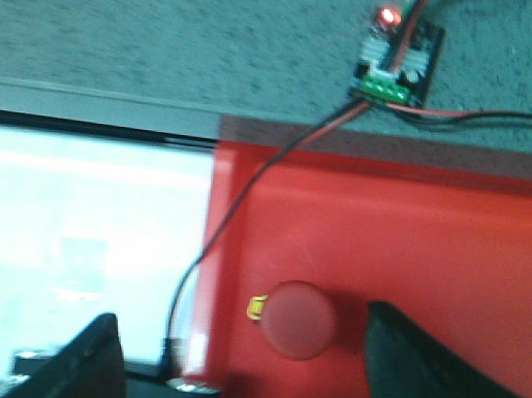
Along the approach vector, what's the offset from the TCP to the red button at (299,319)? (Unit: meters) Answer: around 0.111 meters
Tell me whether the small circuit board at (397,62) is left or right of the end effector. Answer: right
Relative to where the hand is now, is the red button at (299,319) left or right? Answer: right
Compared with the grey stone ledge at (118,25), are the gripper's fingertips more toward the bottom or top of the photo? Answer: bottom
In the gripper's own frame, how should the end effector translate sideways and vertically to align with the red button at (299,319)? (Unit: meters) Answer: 0.025 meters right / 0.064 meters down
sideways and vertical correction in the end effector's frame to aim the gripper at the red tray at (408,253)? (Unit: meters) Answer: 0.103 meters right / 0.068 meters down
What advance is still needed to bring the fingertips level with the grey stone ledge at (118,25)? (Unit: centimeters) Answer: around 17.7 centimeters
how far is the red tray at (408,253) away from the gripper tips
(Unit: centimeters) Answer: around 23.0 centimeters
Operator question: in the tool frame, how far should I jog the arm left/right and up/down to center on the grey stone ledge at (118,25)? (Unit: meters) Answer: 0.065 meters left / 0.067 meters up
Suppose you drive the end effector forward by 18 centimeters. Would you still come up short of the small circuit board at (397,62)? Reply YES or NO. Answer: NO
